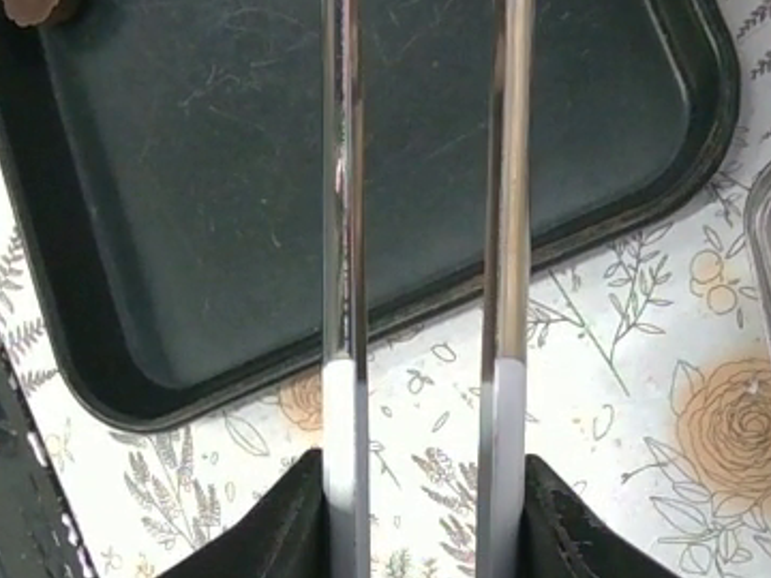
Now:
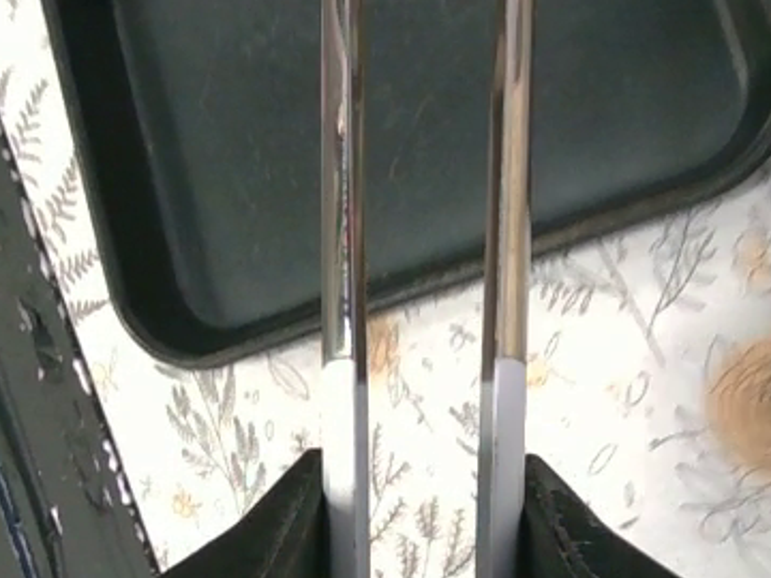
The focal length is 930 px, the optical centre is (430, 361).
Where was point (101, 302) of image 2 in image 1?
[52, 371]
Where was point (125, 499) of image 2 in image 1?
[87, 574]
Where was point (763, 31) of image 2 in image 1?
[700, 41]
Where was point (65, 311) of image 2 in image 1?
[16, 383]
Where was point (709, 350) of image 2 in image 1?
[673, 375]
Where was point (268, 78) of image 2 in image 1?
[208, 130]
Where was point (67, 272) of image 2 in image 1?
[16, 343]
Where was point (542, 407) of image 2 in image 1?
hidden
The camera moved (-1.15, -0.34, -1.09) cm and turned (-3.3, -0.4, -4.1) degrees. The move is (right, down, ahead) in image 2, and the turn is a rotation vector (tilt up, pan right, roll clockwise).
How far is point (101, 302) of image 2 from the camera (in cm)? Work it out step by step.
Match in image 1: (52, 371)
Lens distortion: small
Without the rotation = (52, 371) rotated by (3.3, 0.4, 4.1) degrees = (61, 291)
Parallax in x = 61 - 101 = -40 px
Pixels from centre = 61 - 430 = -369 px
Depth = (focal length * move right - pixels from centre * move ahead) / parallax = (930 * (-1.15) - (-369) * (-1.09)) / (-40) = (-1069.5 - 402.21) / (-40) = -1471.71 / (-40) = 36.8 cm
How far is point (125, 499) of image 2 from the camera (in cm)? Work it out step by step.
Match in image 1: (87, 574)
Lens distortion: small
Without the rotation = (87, 574) rotated by (3.3, 0.4, 4.1) degrees = (86, 493)
Parallax in x = 86 - 125 = -39 px
Pixels from centre = 86 - 430 = -344 px
Depth = (focal length * move right - pixels from centre * move ahead) / parallax = (930 * (-1.15) - (-344) * (-1.09)) / (-39) = (-1069.5 - 374.96) / (-39) = -1444.46 / (-39) = 37.0 cm
